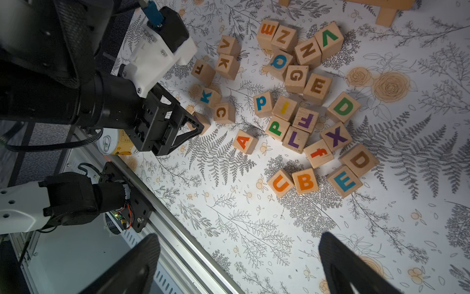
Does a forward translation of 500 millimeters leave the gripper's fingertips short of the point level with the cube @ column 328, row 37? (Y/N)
N.
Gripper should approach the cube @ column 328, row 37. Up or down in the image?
Up.
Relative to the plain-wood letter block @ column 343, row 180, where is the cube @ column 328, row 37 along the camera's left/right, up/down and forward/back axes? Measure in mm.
Left 9 millimeters, up 185 millimeters, forward 19 millimeters.
